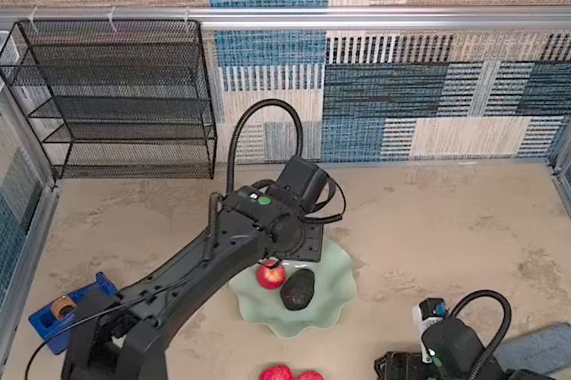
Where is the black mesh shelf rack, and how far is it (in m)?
(108, 98), 1.131 m
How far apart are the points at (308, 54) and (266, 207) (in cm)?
52.6
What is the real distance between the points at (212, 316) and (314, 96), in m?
0.504
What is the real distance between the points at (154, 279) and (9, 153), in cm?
75.5
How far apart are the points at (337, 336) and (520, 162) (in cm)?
66.9
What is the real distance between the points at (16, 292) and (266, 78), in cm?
67.0
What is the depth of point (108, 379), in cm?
51.1
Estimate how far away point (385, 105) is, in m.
1.154
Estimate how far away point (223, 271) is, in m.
0.589
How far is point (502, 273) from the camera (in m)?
1.048
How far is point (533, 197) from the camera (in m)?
1.181
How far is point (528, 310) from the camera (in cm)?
100.3
